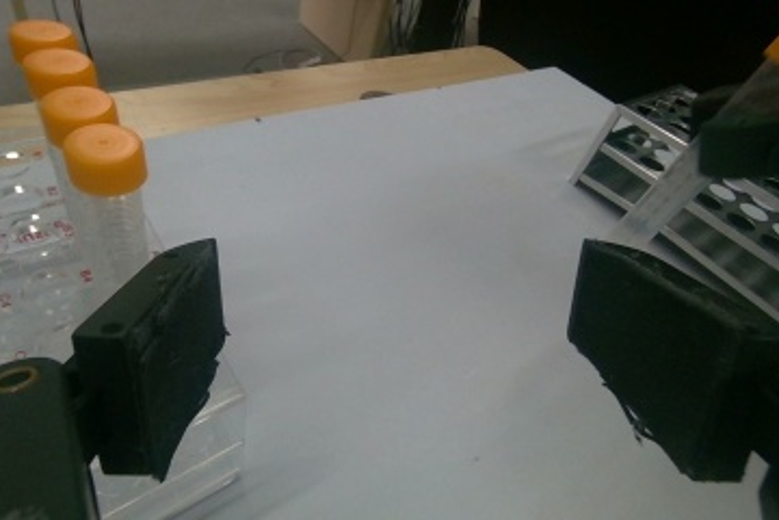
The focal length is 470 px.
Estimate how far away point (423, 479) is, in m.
0.204
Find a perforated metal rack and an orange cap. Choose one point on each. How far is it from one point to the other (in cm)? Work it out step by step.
Perforated metal rack: at (738, 228), depth ~ 31.4 cm
Orange cap: at (104, 148), depth ~ 12.8 cm
Offset across the image ~ 33.2 cm
Depth offset = 31.4 - 12.8 = 18.6 cm
Distance = sqrt(offset across the image**2 + depth offset**2) = sqrt(33.2**2 + 18.6**2) = 38.1 cm
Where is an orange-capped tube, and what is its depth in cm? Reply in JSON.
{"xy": [33, 35], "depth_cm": 16.1}
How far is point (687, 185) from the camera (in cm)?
19.3
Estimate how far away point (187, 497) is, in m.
0.177
